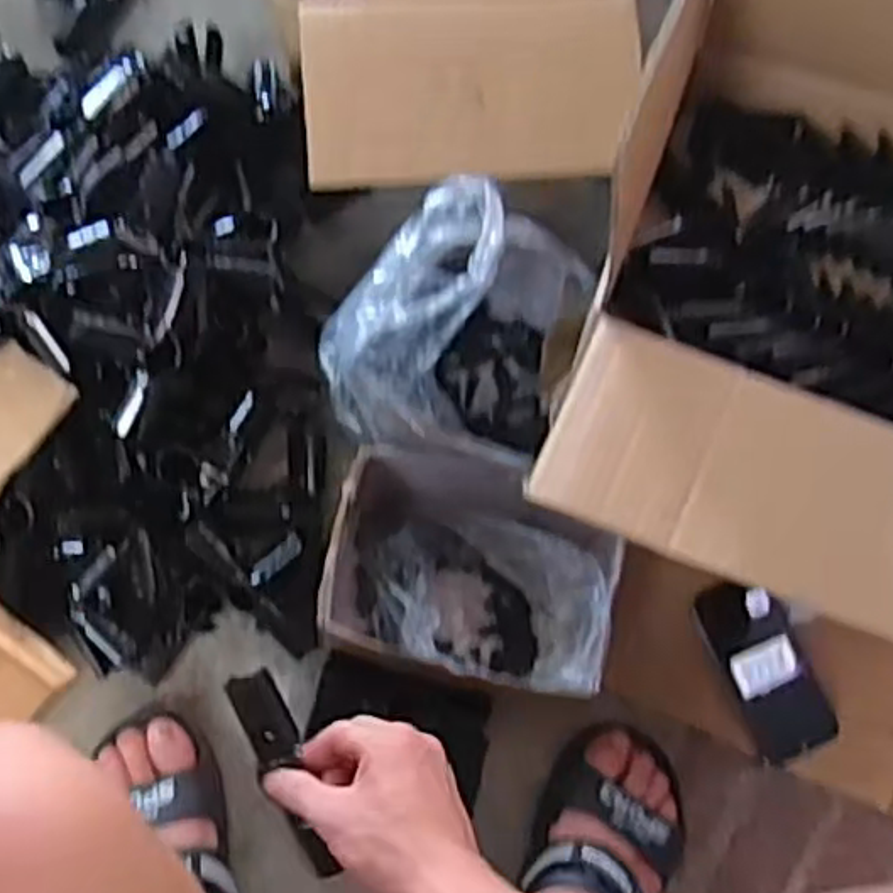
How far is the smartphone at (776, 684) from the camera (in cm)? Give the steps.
Opposite edges: (725, 581), (805, 756)
Actual size across the line of sight ≈ 15.2 cm
Size in pixels = √((805 - 725)² + (756 - 581)²) = 192 px
Focal length ≈ 1030 px
Depth = focal length × actual size / size in pixels = 1030 × 15.2 / 192 = 81.5 cm
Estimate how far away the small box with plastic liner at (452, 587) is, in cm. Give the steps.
Opposite edges: (328, 543), (614, 595)
Actual size across the line of sight ≈ 21.8 cm
Size in pixels = √((614 - 328)² + (595 - 543)²) = 291 px
Depth = focal length × actual size / size in pixels = 1030 × 21.8 / 291 = 77.2 cm
